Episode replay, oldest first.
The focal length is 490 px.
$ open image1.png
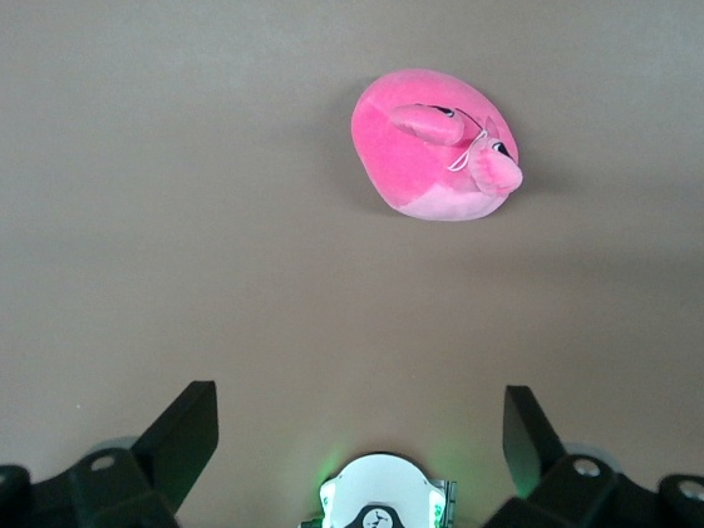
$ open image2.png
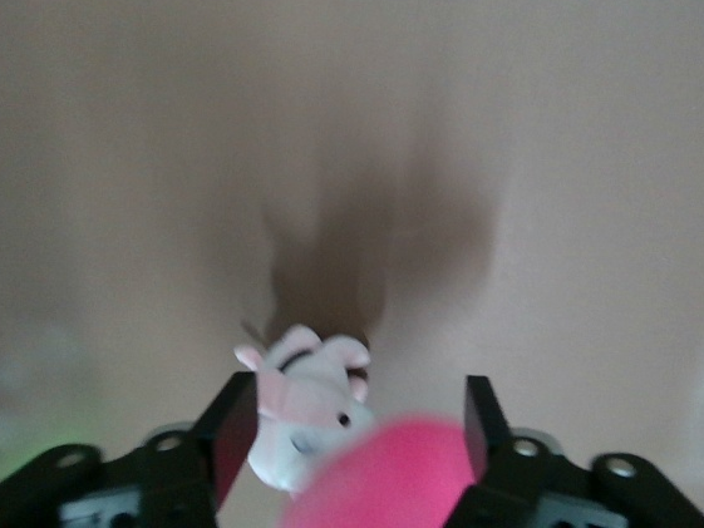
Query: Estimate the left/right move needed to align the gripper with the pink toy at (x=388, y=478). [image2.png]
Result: right by 0.9 cm
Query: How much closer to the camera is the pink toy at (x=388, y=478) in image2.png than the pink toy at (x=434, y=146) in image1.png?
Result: 18.6 cm
